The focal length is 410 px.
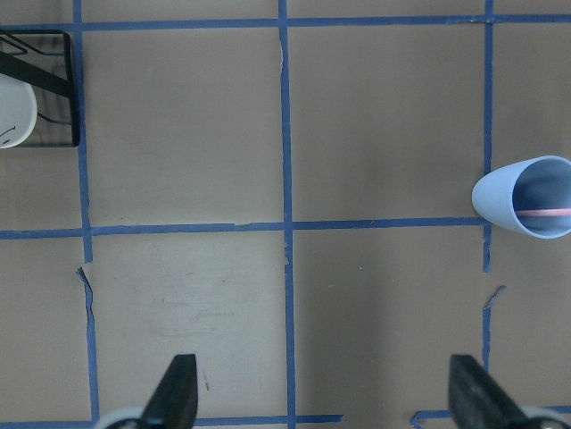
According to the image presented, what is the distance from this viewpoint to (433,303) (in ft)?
1.649

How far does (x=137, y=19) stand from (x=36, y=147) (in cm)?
19.2

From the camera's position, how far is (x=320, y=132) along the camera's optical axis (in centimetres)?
49.0

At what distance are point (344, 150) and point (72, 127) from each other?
32.0 cm

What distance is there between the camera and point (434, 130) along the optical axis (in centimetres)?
49.2

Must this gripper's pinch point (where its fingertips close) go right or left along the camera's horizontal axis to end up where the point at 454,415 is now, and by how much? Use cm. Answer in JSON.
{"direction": "right", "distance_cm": 4.4}

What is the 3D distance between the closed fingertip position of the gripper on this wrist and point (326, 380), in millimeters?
376

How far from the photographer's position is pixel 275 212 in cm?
49.5

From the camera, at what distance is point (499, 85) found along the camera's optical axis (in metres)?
0.490

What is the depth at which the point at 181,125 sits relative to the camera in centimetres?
48.8

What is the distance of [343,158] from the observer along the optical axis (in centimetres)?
49.2

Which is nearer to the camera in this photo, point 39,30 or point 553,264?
point 39,30

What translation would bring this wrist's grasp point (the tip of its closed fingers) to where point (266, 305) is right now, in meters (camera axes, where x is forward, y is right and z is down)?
(0.340, -0.039, 0.050)

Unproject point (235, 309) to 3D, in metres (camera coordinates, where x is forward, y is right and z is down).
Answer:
(0.500, -0.064, 0.113)

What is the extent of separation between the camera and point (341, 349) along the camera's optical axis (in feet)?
1.655

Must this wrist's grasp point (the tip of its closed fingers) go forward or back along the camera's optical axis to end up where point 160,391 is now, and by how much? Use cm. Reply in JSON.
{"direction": "back", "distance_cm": 4.1}

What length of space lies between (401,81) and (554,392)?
0.425 meters

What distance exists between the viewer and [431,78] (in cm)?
48.8

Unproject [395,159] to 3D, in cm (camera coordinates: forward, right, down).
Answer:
(49.3, 12.8, -6.7)

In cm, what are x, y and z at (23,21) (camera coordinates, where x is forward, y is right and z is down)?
(47.8, -30.7, -22.6)

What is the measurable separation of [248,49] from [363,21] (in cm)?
13.8

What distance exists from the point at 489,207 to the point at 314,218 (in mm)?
192

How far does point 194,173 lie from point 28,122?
17.3 cm
